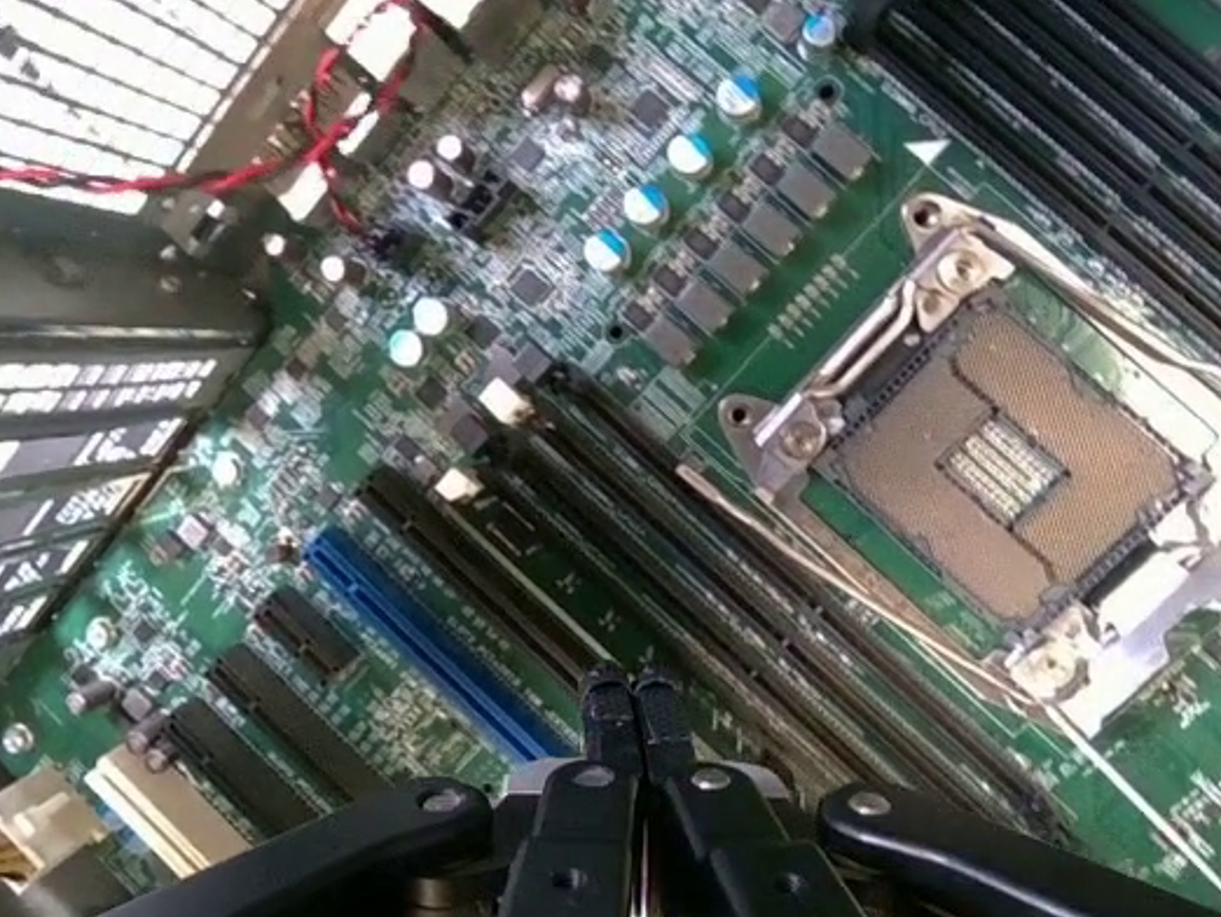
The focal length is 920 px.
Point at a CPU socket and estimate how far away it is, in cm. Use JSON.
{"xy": [1009, 462], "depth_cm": 18.9}
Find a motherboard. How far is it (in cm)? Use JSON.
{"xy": [588, 298], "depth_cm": 20.4}
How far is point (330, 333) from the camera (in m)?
0.22
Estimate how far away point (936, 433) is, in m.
0.19
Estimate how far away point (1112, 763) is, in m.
0.19
